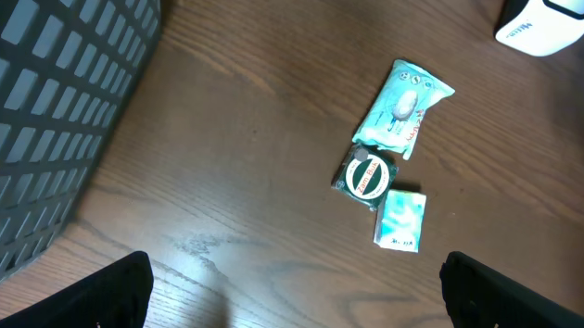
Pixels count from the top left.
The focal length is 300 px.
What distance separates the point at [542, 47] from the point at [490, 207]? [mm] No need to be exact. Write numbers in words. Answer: Two hundred thirty-one millimetres.
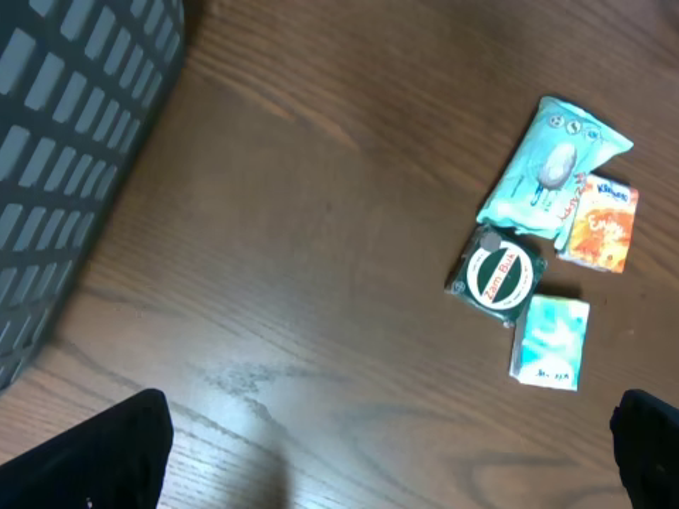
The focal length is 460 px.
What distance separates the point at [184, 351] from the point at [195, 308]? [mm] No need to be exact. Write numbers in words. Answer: Thirty-six millimetres.
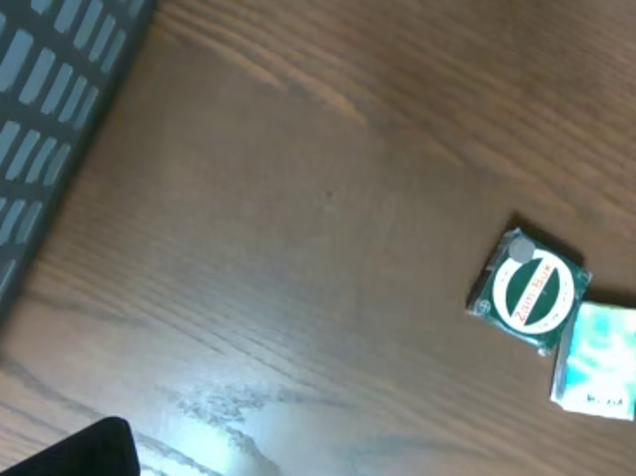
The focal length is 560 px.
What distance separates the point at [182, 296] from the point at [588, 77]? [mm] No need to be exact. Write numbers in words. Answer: Three hundred twenty-five millimetres.
